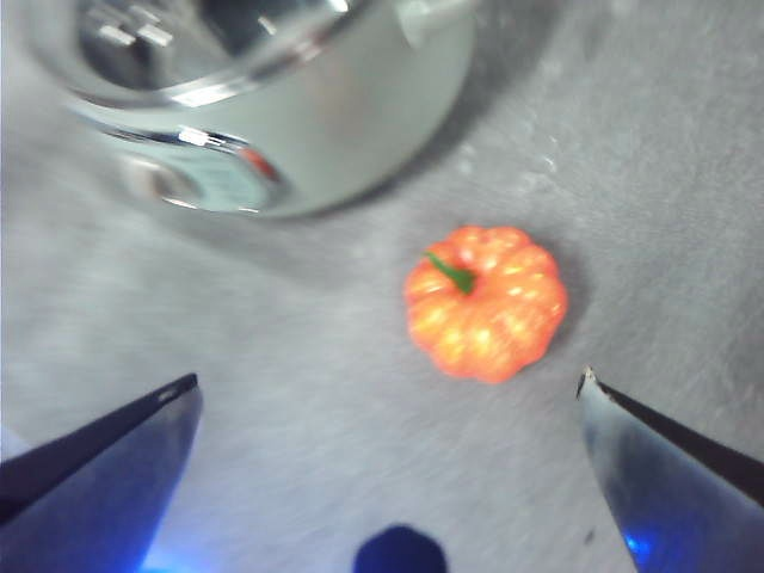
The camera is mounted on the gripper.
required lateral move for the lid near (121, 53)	Left
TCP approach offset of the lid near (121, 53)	0.253 m
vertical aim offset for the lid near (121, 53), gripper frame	Up 0.085 m
